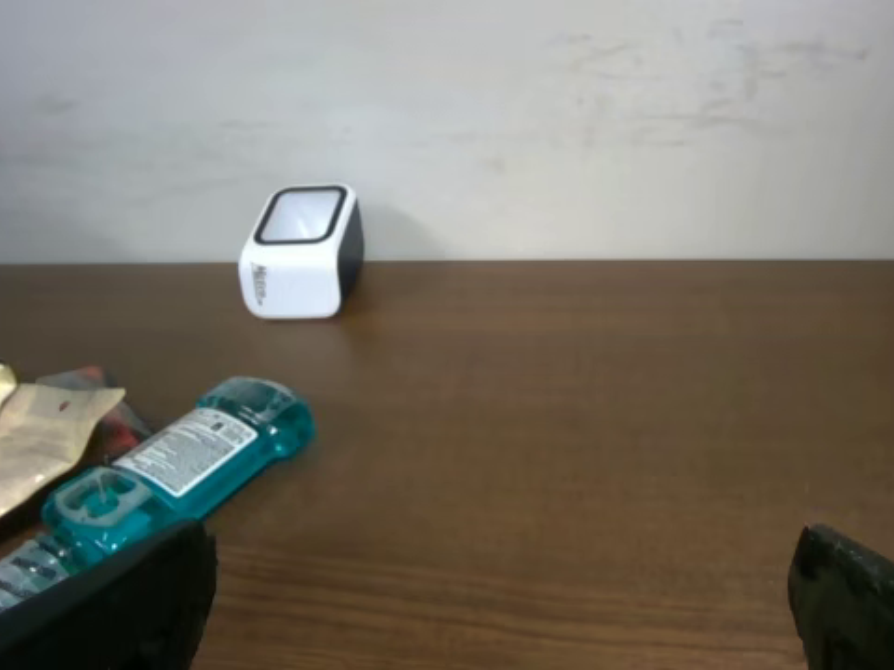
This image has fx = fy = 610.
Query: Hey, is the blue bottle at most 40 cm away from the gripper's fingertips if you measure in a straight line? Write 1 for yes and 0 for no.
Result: 1
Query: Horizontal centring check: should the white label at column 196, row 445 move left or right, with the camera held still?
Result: right
